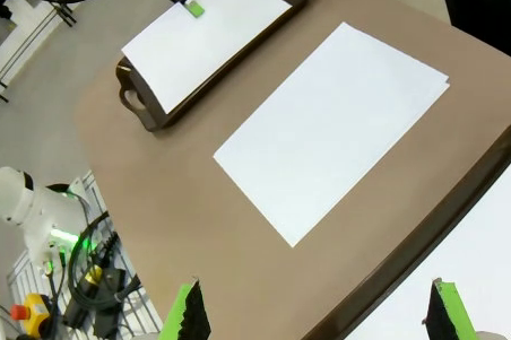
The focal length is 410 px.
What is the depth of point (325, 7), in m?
0.672
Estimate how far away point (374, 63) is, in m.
0.577
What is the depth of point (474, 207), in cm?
43.0
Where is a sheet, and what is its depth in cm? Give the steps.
Location: (356, 94)
Edges: (252, 201), (399, 51)
Size in pixels = sqrt((399 - 252)^2 + (201 - 51)^2) = 210 px
Actual size: about 30.2 cm
Distance = focal length * actual size / size in pixels = 410 * 30.2 / 210 = 59.0 cm
